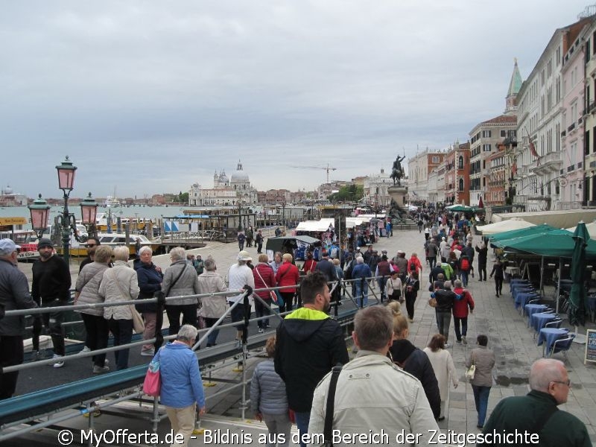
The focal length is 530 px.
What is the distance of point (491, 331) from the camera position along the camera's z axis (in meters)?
12.6

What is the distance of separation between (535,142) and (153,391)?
48381 mm

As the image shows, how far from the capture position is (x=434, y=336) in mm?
6453

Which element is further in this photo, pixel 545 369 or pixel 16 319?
pixel 16 319

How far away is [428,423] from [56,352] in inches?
203

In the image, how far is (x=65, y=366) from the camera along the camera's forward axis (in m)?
6.47

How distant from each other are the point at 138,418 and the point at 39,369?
1.32m

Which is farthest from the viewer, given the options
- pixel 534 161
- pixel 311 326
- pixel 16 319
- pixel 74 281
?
pixel 534 161

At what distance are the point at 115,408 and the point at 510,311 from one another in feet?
38.0

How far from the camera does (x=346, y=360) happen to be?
401 cm

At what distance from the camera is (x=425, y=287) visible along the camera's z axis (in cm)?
2019

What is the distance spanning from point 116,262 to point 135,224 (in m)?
65.8

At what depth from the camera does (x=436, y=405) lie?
176 inches

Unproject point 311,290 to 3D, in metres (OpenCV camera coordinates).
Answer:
(0.10, 0.54, 4.23)

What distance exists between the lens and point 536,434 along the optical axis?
296cm

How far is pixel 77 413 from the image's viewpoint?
16.7ft

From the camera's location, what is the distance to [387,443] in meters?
2.74

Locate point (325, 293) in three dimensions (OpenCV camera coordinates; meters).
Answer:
(0.22, 0.57, 4.25)

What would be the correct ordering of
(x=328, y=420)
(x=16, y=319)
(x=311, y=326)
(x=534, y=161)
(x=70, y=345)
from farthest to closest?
(x=534, y=161), (x=70, y=345), (x=16, y=319), (x=311, y=326), (x=328, y=420)

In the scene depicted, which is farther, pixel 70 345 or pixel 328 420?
pixel 70 345

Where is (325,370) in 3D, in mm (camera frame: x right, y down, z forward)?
(206, 1114, 4012)

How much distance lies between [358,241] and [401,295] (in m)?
19.2

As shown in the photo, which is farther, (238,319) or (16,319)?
(238,319)
